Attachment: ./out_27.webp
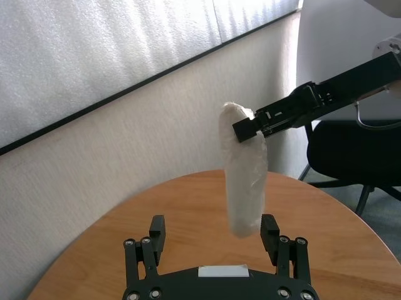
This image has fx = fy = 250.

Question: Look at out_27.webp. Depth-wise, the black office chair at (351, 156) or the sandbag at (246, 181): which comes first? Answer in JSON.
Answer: {"answer": "sandbag"}

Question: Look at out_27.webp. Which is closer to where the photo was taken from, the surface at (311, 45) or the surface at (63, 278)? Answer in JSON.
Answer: {"answer": "surface at (63, 278)"}

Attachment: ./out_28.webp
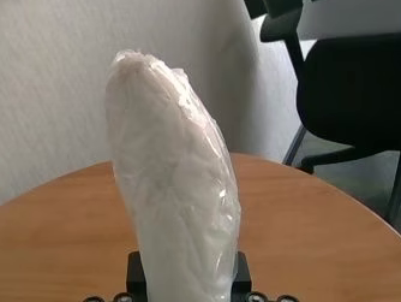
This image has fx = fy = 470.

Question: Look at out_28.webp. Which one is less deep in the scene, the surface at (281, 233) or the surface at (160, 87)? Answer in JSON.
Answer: {"answer": "surface at (160, 87)"}

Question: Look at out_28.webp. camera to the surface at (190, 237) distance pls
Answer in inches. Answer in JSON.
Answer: {"answer_in": 5.8}

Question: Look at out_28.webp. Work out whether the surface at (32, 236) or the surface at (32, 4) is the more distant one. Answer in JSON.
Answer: {"answer": "surface at (32, 4)"}

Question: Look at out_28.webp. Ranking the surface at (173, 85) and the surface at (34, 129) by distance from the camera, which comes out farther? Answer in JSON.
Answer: {"answer": "surface at (34, 129)"}

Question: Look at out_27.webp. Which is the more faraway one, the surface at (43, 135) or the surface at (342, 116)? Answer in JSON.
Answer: {"answer": "surface at (342, 116)"}

